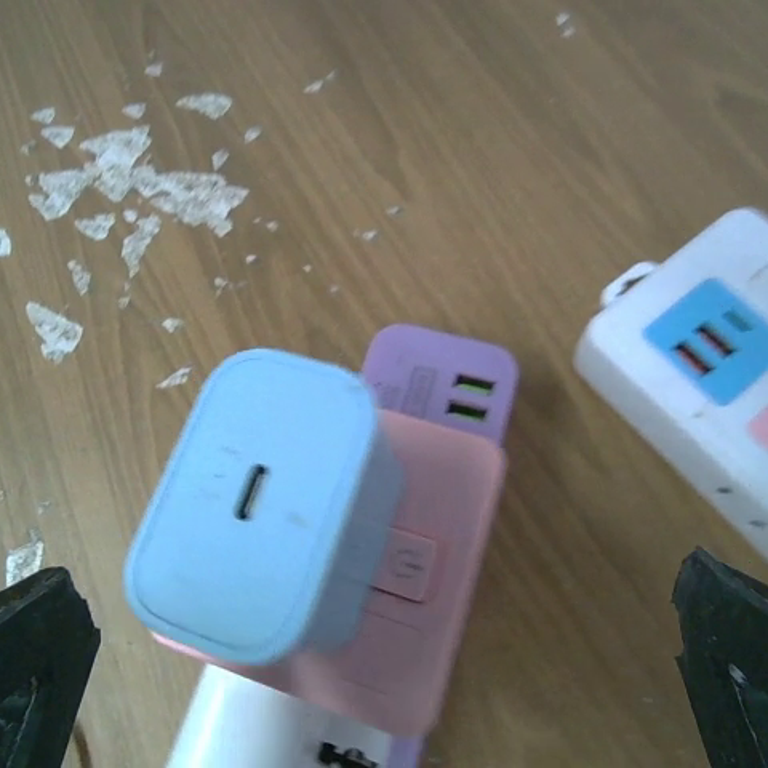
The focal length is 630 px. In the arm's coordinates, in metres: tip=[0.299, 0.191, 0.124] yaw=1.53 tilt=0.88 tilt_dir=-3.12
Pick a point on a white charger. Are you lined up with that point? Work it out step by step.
White charger: at (738, 351)
Where the gripper would land, going straight down: (393, 613)
Error right in the image ≈ 0.106 m
Error up in the image ≈ 0.080 m
Image right, in the arm's axes = (cos(yaw), sin(yaw)) = (cos(1.53), sin(1.53)) = (0.041, 0.999)
Image up, in the arm's axes = (-sin(yaw), cos(yaw)) = (-0.999, 0.041)
Move = error right × image right + error up × image up = 0.106 × (0.041, 0.999) + 0.080 × (-0.999, 0.041) = (-0.076, 0.109) m
Target = tip + move = (0.299, 0.191) + (-0.076, 0.109) = (0.223, 0.300) m
Length of the move = √((-0.076)² + 0.109²) = 0.133 m
Lined up (within 0.02 m)? 0.133 ≥ 0.02, so no
